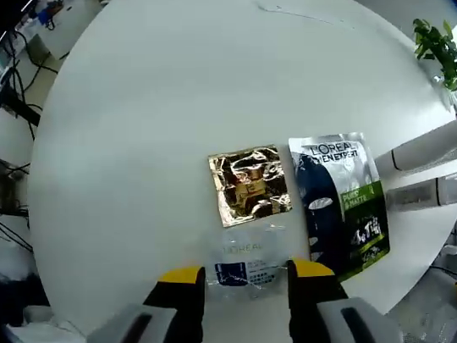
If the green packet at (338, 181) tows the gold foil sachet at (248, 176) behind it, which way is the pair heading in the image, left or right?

right

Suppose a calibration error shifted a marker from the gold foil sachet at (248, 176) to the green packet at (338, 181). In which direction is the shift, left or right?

right

